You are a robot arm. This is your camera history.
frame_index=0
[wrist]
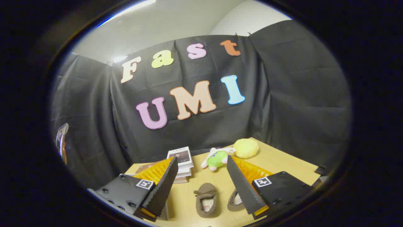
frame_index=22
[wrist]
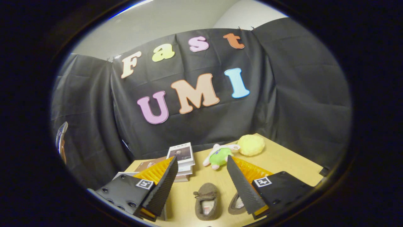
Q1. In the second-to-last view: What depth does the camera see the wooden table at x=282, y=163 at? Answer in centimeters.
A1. 39.2

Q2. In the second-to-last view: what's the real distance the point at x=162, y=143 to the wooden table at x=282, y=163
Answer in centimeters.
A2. 104.2

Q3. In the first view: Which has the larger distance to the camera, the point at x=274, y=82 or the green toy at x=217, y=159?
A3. point at x=274, y=82

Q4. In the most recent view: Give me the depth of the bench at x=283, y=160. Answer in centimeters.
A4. 38.6

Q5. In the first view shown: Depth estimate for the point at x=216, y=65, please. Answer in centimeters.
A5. 97.6

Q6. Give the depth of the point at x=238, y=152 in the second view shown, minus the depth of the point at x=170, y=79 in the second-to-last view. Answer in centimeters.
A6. -29.3

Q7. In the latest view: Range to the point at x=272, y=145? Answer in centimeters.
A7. 58.2

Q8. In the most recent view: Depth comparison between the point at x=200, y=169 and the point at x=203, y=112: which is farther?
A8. point at x=203, y=112

